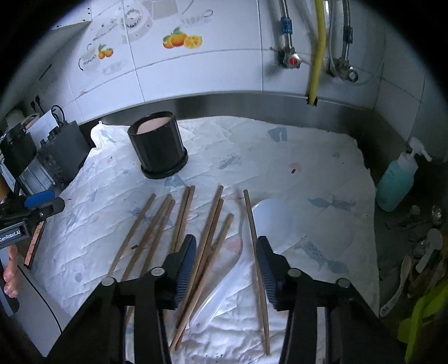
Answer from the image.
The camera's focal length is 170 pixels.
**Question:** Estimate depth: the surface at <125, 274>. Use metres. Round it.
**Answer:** 0.21m

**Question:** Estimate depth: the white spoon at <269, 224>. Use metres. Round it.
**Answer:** 0.25m

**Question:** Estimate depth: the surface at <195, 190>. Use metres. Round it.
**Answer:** 0.31m

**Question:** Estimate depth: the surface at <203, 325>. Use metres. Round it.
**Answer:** 0.16m

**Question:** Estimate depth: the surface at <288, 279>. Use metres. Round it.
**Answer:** 0.07m

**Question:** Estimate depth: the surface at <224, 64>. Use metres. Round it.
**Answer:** 0.32m

